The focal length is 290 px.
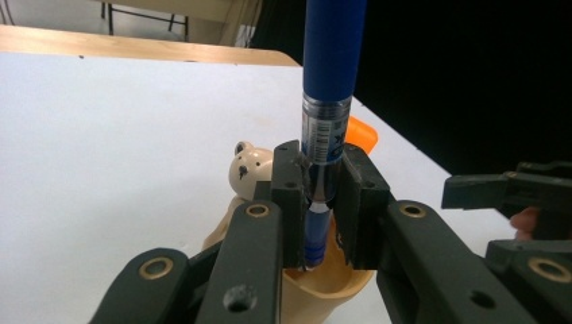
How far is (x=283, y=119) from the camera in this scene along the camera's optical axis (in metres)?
0.377

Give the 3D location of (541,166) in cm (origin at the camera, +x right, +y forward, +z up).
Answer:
(18.2, 20.6, -0.3)

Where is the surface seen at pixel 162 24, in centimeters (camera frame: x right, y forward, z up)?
(-88.5, 208.7, 98.4)

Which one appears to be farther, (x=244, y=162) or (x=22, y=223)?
(x=22, y=223)

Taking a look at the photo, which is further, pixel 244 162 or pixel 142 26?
pixel 142 26

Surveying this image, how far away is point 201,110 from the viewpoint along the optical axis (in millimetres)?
321

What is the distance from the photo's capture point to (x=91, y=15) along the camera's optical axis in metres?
1.794

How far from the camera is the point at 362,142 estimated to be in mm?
141

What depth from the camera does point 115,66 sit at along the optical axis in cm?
31.9

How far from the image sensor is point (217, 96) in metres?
0.357

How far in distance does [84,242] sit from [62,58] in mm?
221

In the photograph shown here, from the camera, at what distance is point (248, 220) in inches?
2.73

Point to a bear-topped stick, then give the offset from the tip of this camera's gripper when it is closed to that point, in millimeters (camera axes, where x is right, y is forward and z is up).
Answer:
(248, 168), offset (-26, 15, -1)

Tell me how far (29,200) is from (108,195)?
4.2 cm

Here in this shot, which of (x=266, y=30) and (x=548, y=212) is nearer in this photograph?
(x=548, y=212)

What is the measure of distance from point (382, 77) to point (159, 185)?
41.25 inches

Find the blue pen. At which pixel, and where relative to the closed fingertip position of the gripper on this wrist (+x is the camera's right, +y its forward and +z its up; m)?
(327,128), offset (0.002, -0.031, 0.011)

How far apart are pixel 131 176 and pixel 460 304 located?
227 millimetres

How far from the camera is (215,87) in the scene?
372mm
